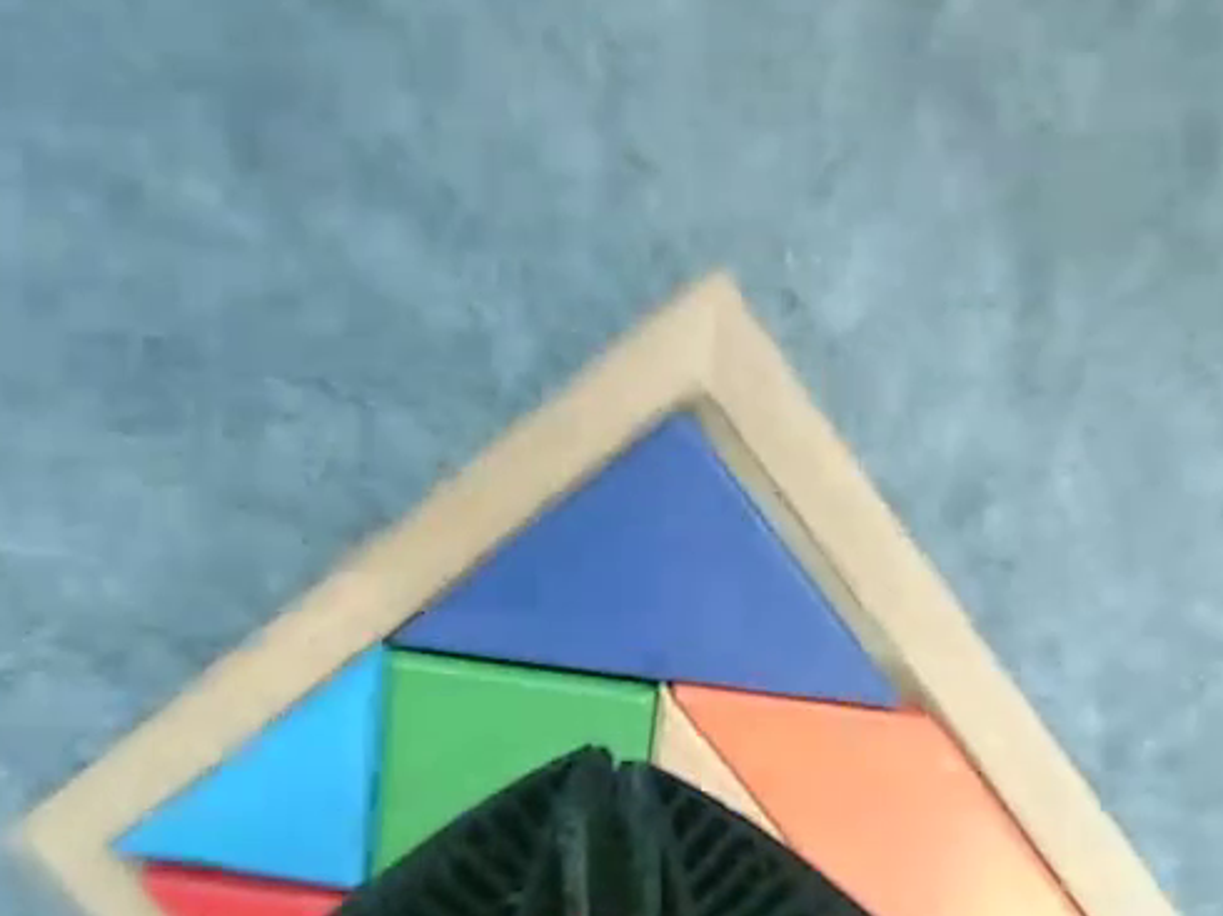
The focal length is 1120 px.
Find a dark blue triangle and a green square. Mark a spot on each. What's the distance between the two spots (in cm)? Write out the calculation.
Dark blue triangle: at (652, 572), depth ≈ 15.0 cm
Green square: at (470, 722), depth ≈ 15.0 cm
Difference across the image ≈ 3.1 cm
Depth difference = 15.0 - 15.0 = 0.0 cm
Distance = √(difference across the image² + depth difference²) = √(3.1² + 0.0²) = 3.1 cm
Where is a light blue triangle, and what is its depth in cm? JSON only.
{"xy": [280, 809], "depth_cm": 15.3}
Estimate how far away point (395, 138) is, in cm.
14.1
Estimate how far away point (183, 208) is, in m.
0.144
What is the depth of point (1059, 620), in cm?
15.5
